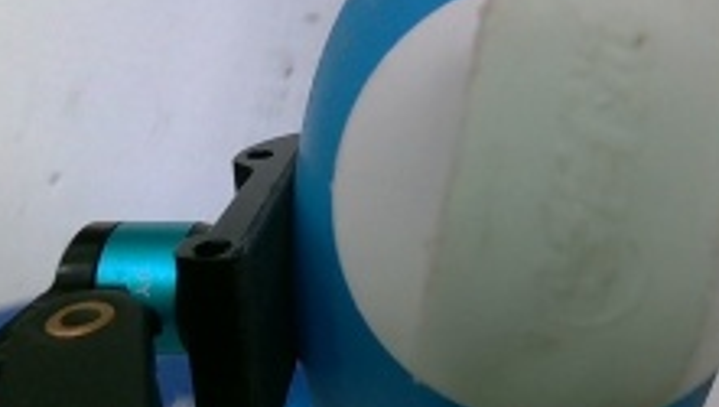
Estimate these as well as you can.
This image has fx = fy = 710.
Is the cap at pixel 561,196 more than 3 centimetres from where the picture was taken? (yes/no) yes
Which of the spot at 291,183 and the spot at 27,288 is at the greater distance from the camera? Reply in plain English. I think the spot at 27,288.
Is the sheet at pixel 157,24 more distant from the camera than 30 centimetres? (yes/no) yes
How far back from the lens is the spot at 95,96? Measure in cm. Reply in plain English. Looks like 41.3 centimetres.
